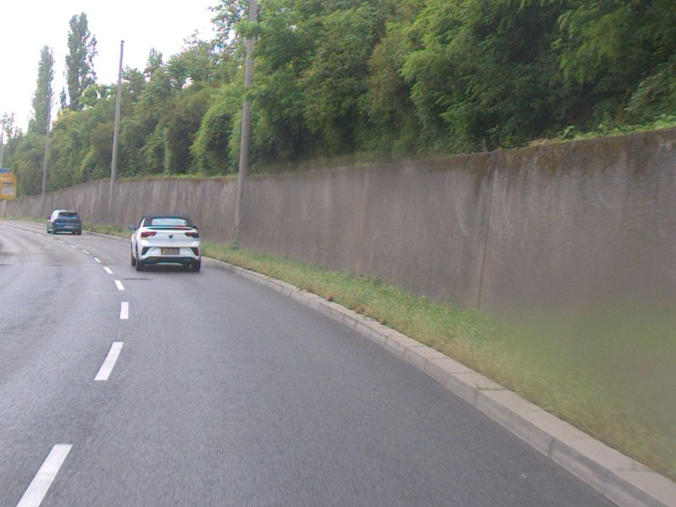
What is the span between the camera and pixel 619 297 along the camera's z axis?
10.2 metres

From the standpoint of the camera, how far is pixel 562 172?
1205 cm

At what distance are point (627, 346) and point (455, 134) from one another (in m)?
13.3

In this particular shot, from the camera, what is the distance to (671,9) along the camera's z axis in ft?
40.7

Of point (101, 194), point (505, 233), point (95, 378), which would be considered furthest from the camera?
point (101, 194)

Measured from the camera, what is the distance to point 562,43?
1750 cm

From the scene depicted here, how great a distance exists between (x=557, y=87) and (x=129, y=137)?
173 ft

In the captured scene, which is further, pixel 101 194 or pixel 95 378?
pixel 101 194

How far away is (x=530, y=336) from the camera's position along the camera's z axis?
11639mm

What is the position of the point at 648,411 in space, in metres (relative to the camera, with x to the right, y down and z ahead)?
(2.05, 1.00, 7.29)

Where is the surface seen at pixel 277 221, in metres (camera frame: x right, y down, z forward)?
(-1.78, -0.91, 31.54)

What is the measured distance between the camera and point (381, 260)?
67.0 ft

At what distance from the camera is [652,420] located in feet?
23.1

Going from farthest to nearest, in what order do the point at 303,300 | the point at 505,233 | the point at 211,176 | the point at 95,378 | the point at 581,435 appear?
the point at 211,176, the point at 303,300, the point at 505,233, the point at 95,378, the point at 581,435

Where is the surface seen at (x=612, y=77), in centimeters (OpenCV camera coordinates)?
(392, -240, 1558)

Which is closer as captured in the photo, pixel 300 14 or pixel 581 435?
pixel 581 435

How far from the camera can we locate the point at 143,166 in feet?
222

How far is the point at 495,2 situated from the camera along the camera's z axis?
684 inches

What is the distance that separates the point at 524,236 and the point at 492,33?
774 cm

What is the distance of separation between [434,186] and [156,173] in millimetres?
50462

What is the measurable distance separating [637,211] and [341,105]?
1872 cm

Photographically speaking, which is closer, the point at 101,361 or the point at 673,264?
the point at 673,264

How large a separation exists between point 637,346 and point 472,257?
19.1ft
